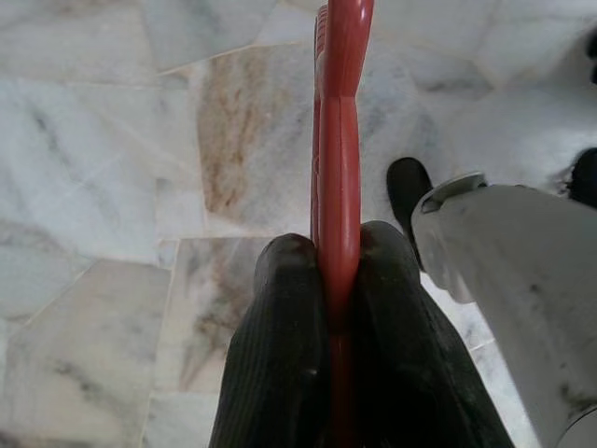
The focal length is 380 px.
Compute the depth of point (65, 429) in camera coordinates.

81.3 centimetres

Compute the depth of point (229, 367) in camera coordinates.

6.0 centimetres

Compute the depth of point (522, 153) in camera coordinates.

59.0 centimetres

